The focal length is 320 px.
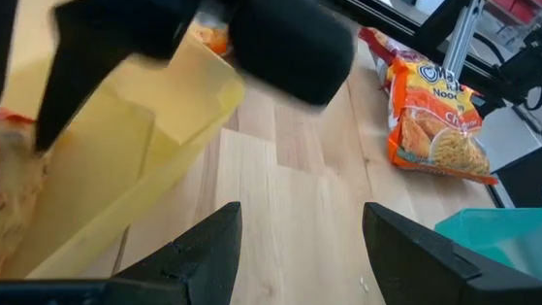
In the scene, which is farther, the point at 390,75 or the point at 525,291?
the point at 390,75

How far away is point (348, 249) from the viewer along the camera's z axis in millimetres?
215

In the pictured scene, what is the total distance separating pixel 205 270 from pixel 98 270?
3.99 inches

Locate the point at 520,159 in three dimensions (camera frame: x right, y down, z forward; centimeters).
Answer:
(168.9, 5.0, 208.5)

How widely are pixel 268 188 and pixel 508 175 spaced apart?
2518mm

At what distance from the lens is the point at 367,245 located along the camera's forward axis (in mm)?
101

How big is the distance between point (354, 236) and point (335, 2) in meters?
0.35

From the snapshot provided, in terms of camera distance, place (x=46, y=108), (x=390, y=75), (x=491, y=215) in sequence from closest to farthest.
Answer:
1. (x=46, y=108)
2. (x=491, y=215)
3. (x=390, y=75)

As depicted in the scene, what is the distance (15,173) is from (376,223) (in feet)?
0.42

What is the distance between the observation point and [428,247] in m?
0.07

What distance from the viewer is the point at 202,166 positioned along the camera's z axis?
0.652 feet

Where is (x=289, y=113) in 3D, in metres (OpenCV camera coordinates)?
(0.016, -0.033, 0.269)

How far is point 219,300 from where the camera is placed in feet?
0.26

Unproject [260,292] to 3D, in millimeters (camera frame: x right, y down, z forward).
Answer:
(-6, 76, 169)

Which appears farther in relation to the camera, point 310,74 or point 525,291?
point 310,74

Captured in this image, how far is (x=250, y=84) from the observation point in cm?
26.8

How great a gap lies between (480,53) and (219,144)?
0.61 m

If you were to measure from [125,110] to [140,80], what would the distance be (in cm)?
2.1

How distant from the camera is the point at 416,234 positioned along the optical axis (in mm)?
77

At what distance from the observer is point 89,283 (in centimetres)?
3.6

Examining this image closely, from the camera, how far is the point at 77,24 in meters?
0.09

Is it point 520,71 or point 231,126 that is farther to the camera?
point 520,71

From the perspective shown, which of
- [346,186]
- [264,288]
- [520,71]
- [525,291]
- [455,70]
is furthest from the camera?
[520,71]
